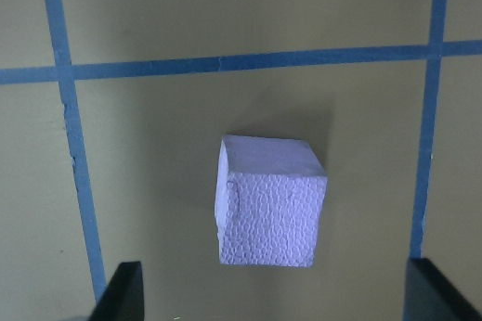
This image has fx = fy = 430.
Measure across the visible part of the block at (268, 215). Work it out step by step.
True size ≈ 7.9 cm
Endpoints: (265, 264), (274, 138)
Size in pixels = sqrt((274 - 265)^2 + (264 - 138)^2) = 126 px
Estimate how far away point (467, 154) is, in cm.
30.5
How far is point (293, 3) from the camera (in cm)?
26.6
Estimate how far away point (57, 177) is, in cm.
28.9
